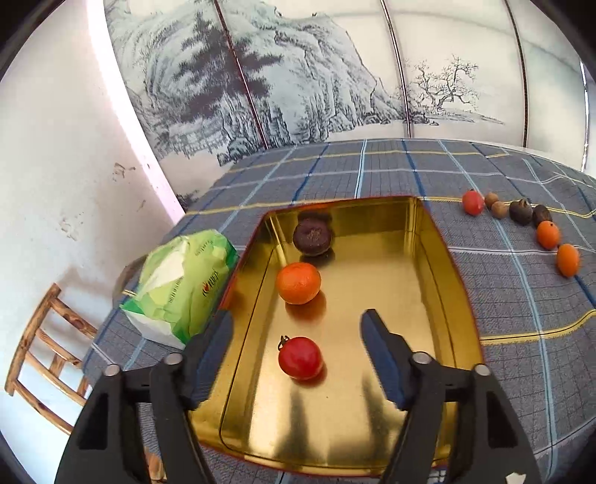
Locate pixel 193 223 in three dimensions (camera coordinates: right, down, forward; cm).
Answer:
(-19.7, -5.4, 40.5)

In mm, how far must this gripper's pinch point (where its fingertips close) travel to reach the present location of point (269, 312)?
86

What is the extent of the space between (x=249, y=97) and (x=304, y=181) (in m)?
0.452

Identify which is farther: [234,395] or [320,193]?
[320,193]

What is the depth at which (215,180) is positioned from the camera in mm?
848

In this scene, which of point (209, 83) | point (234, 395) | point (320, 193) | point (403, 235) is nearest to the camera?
point (234, 395)

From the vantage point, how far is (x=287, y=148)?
0.636m

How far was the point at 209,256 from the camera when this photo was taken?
0.741 feet

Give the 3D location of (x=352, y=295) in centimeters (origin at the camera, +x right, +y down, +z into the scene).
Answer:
(5.1, 3.9, 20.2)

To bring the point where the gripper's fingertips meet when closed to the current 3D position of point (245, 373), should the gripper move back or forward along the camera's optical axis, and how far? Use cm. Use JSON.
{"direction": "forward", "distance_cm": 3.5}

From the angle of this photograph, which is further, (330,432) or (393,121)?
(393,121)

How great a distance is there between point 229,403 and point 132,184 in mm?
984

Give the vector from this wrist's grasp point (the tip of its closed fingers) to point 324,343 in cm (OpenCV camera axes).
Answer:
(2.3, 3.9, 4.3)

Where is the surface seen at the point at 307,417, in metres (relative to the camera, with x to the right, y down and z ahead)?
(0.008, 0.116, 0.131)

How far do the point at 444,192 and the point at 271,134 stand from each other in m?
0.599

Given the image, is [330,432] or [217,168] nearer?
[330,432]

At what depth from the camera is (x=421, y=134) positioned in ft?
1.974

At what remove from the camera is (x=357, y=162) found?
1.436 feet

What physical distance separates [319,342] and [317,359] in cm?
3.0

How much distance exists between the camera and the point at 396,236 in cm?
24.2

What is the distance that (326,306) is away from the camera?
20.0 cm

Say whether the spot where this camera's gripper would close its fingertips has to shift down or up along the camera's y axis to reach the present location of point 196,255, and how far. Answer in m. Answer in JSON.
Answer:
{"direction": "up", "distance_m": 0.031}

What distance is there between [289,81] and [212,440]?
0.799 m

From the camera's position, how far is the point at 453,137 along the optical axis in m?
0.559

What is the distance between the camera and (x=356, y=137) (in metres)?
0.663

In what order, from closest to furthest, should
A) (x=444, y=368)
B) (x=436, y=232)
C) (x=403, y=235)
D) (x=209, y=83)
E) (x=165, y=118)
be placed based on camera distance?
(x=444, y=368) < (x=436, y=232) < (x=403, y=235) < (x=209, y=83) < (x=165, y=118)

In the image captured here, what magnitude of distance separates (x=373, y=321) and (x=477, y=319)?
132 mm
